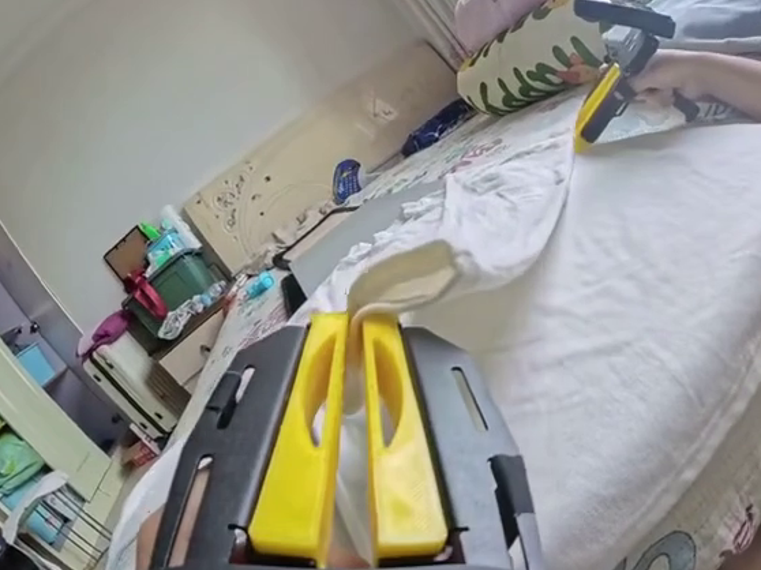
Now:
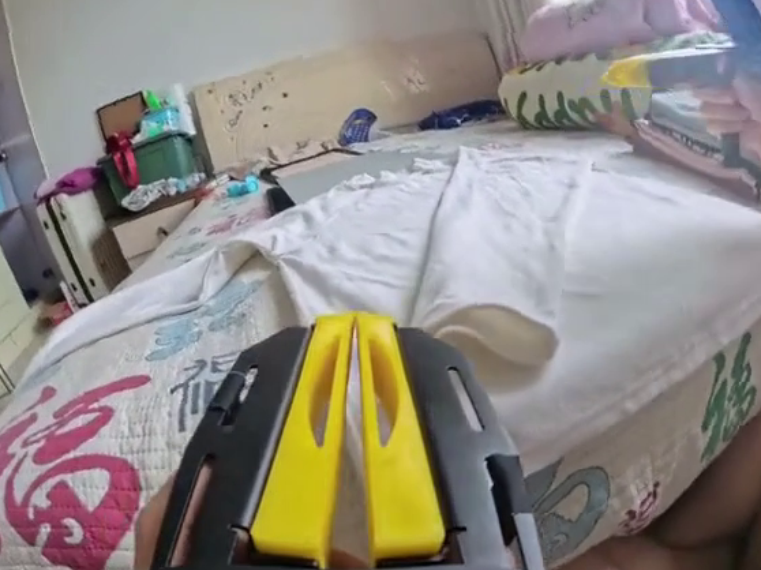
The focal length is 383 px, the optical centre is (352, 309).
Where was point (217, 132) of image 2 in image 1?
[220, 237]
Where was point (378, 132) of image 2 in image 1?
[367, 177]
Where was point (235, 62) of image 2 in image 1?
[210, 166]
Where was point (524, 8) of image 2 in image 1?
[447, 1]
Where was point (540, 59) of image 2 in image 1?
[483, 43]
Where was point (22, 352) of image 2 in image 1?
[115, 500]
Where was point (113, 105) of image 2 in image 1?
[116, 248]
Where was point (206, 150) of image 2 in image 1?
[217, 258]
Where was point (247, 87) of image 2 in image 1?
[231, 185]
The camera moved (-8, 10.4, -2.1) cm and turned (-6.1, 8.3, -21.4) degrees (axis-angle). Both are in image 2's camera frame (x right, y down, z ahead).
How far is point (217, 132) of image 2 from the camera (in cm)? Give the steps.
In image 1: (220, 237)
Lens distortion: too large to triangulate
Estimated depth ≈ 338.3 cm
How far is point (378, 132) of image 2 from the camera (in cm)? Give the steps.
In image 1: (367, 177)
Lens distortion: too large to triangulate
Estimated depth ≈ 349.4 cm
